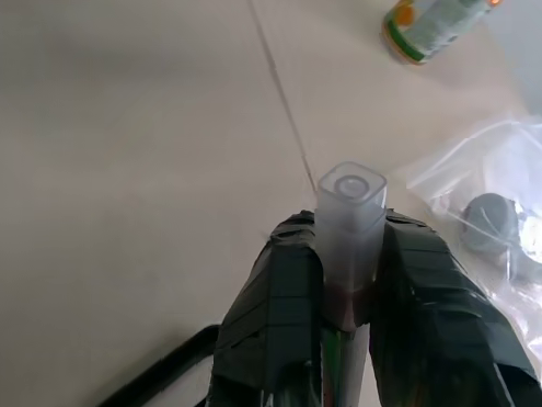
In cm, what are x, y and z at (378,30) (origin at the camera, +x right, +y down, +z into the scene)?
(9.7, -15.5, 37.7)

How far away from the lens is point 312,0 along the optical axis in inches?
13.58

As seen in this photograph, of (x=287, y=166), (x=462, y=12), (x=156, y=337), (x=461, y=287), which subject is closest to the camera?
(x=461, y=287)

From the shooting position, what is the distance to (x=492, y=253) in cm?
29.9

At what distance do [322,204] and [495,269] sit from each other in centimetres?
27.8

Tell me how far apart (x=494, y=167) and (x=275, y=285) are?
0.35m

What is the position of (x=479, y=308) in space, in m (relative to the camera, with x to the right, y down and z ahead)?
(0.030, 0.015, 0.061)

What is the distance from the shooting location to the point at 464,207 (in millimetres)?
319

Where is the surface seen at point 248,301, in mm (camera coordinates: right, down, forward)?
(-3, 15, 68)

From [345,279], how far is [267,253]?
0.048ft

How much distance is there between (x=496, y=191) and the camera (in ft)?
1.11

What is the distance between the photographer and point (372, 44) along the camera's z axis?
0.36 metres

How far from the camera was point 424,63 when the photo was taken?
388 millimetres

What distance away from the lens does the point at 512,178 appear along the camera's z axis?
0.36 m

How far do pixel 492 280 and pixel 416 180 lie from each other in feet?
0.29

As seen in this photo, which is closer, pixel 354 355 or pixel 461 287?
pixel 461 287

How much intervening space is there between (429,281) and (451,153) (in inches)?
12.60

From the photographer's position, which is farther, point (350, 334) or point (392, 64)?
point (392, 64)

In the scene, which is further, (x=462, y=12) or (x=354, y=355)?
(x=462, y=12)

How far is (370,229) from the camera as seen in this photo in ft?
0.24

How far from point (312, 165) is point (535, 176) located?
0.22 metres

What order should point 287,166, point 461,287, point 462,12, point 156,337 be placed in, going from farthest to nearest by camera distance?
point 462,12 > point 287,166 > point 156,337 > point 461,287

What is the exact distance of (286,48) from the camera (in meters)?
0.31
